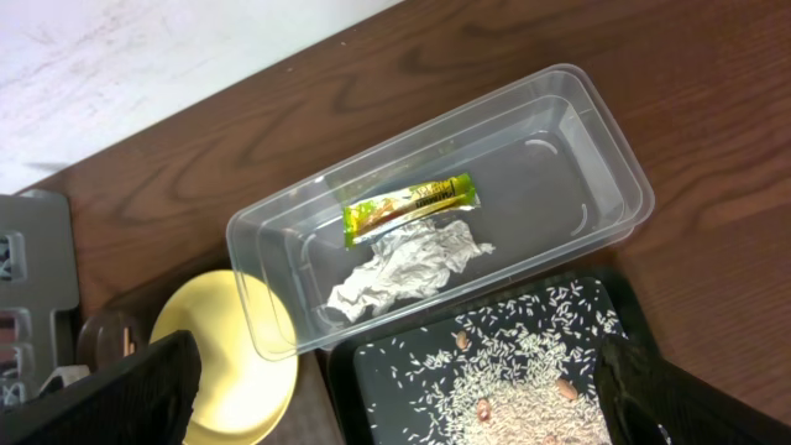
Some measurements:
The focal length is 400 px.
the yellow-green foil wrapper seen at x=383, y=211 sideways correction: left: 1.0 cm
claw tip to the black tray seen at x=402, y=331 distance: 31.0 cm
fingertips to the yellow-green foil wrapper seen at x=383, y=211 along approach axis: 29.0 cm
